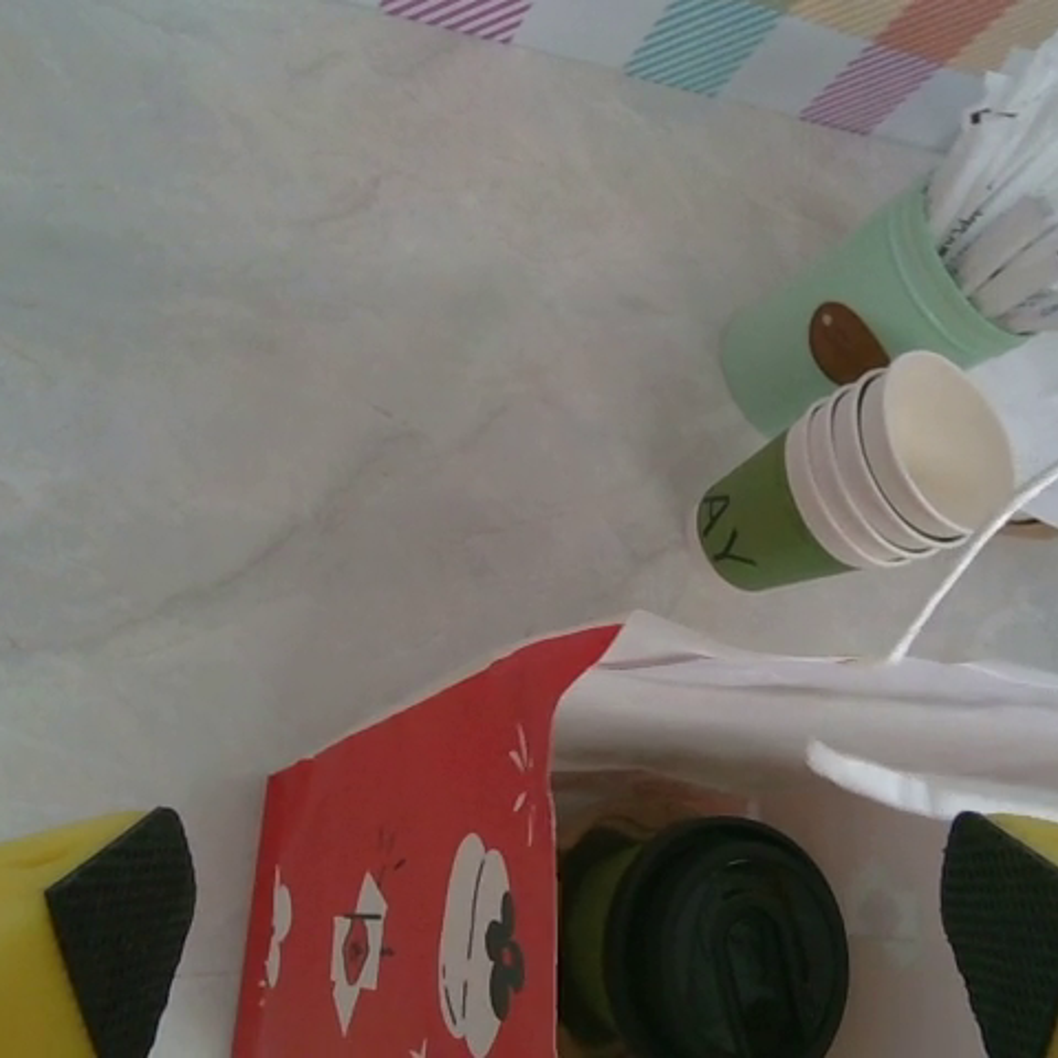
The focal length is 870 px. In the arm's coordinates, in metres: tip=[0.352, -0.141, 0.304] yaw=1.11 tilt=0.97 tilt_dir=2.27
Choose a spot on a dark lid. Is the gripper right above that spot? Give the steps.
Dark lid: pixel (728, 937)
Going straight down, the gripper lands at: (178, 884)
Offset right in the picture ≈ 0.150 m
Offset up in the picture ≈ -0.017 m
Picture right, in the arm's axes = (cos(yaw), sin(yaw)) = (cos(1.11), sin(1.11)) = (0.445, 0.896)
Picture up, in the arm's axes = (-sin(yaw), cos(yaw)) = (-0.896, 0.445)
Move = offset right * picture right + offset up * picture up = 0.150 * (0.445, 0.896) + (-0.017) * (-0.896, 0.445) = (0.082, 0.127) m
Target = tip + move = (0.352, -0.141) + (0.082, 0.127) = (0.434, -0.014) m
Distance to move = sqrt(0.082^2 + 0.127^2) = 0.151 m
Lined up (within 0.02 m)? 0.151 >= 0.02, so no
